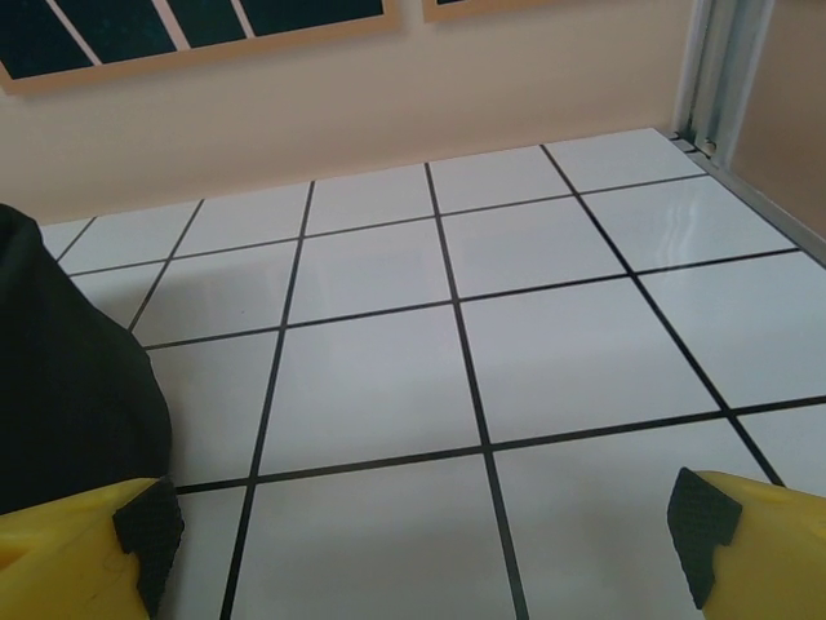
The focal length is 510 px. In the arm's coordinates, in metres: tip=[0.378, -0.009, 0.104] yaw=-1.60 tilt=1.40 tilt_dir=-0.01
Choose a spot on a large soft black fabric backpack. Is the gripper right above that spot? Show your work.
Large soft black fabric backpack: at (121, 439)
Going straight down, the gripper lands: below the picture
Offset right in the picture ≈ -0.128 m
Offset up in the picture ≈ 0.079 m
Picture right, in the arm's axes = (cos(yaw), sin(yaw)) = (cos(-1.60), sin(-1.60)) = (-0.029, -1.000)
Picture up, in the arm's axes = (-sin(yaw), cos(yaw)) = (1.000, -0.029)
Move = offset right · picture right + offset up · picture up = -0.128 · (-0.029, -1.000) + 0.079 · (1.000, -0.029) = (0.083, 0.126) m
Goal = tip + move = (0.378, -0.009) + (0.083, 0.126) = (0.461, 0.117) m
Length of the move = √(0.083² + 0.126²) = 0.151 m
Lined up (within 0.02 m)? 0.151 ≥ 0.02, so no
